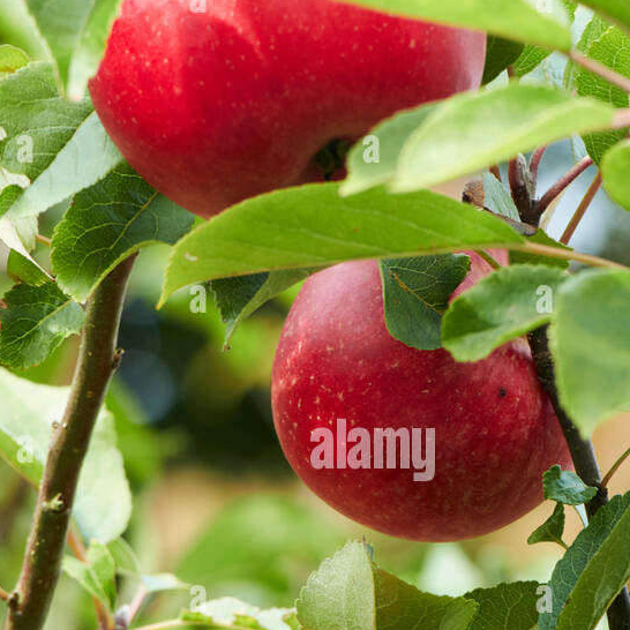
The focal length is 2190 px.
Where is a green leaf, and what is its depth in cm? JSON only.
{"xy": [325, 233], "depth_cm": 42.7}
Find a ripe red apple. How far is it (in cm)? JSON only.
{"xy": [263, 62], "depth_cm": 43.6}
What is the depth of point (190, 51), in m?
0.44
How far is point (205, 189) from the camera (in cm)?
45.8
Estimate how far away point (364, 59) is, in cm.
44.0
